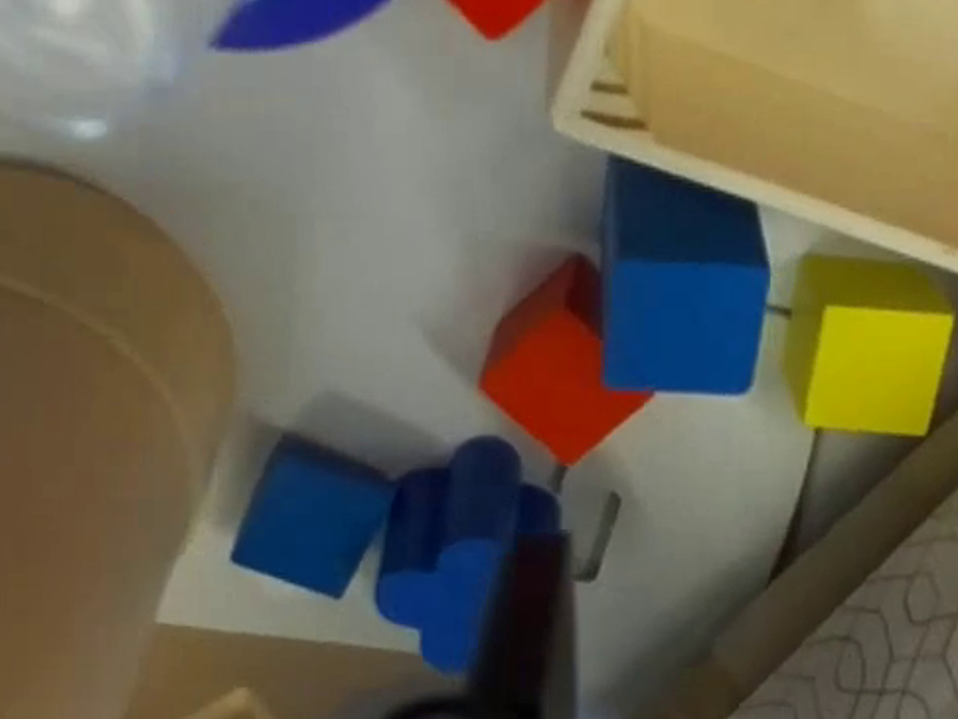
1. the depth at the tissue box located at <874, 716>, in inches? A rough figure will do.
~12 inches
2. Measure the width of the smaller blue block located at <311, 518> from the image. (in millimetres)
~32 millimetres
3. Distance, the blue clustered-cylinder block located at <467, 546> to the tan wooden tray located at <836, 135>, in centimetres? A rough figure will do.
~13 centimetres
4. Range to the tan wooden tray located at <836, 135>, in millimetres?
~292 millimetres
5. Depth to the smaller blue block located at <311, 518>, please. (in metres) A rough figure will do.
~0.35 metres
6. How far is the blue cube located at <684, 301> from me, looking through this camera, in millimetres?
~267 millimetres
